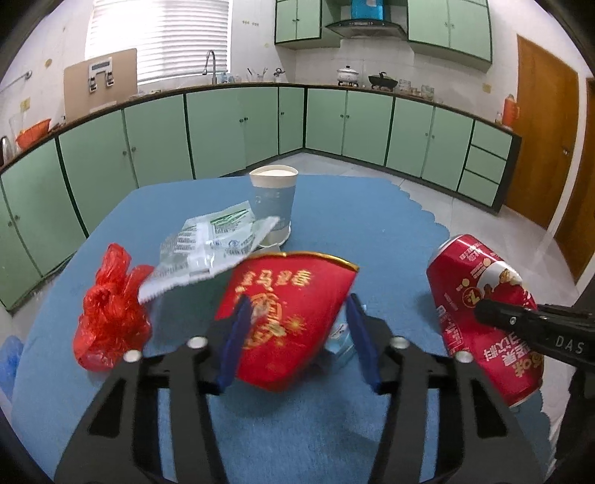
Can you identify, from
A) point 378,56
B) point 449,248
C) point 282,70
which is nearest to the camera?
point 449,248

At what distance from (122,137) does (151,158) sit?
264 mm

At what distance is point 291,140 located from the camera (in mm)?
2213

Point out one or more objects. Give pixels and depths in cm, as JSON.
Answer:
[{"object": "blue-grey cup", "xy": [273, 201], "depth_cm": 22.8}, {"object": "red paper cup", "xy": [286, 317], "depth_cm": 11.4}, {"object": "red plastic bag", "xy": [110, 309], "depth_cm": 12.0}]

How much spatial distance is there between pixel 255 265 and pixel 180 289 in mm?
108

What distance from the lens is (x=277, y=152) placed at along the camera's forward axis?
2.145 m

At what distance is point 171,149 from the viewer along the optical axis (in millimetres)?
1243

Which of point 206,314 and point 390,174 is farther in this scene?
point 390,174

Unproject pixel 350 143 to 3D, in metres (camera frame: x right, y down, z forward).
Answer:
(0.501, -1.003, 2.096)

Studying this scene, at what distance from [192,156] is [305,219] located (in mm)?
1454

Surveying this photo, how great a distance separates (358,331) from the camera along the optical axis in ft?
0.302

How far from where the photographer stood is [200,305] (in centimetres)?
18.7

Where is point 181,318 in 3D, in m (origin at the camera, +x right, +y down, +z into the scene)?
(-0.104, 0.065, 0.173)

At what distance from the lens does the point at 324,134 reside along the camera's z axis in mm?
2207

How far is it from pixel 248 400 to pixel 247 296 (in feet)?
0.262

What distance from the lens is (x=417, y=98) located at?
147.2cm

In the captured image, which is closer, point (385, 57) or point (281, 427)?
point (281, 427)

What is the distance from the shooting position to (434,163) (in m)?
1.679
